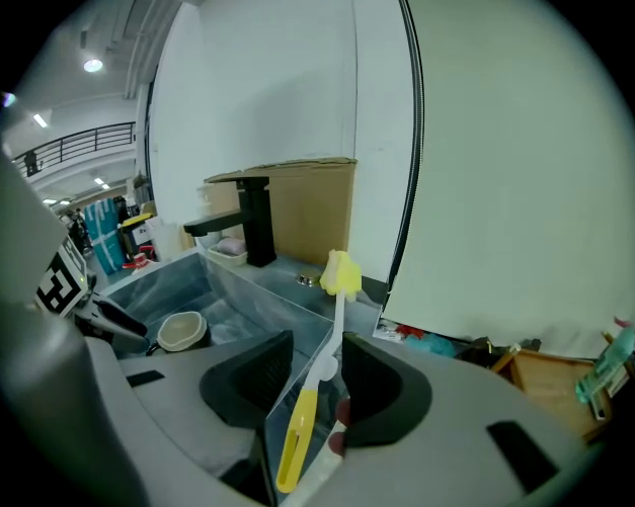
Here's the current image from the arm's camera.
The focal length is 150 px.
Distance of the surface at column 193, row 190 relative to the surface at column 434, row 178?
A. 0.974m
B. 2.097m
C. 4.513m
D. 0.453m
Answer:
A
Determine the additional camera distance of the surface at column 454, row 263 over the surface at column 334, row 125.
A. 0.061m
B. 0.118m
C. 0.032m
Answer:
B
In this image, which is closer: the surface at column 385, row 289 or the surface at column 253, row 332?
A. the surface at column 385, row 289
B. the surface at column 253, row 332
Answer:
A
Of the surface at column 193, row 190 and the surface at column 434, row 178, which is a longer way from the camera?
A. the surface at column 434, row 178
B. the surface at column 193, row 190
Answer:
B
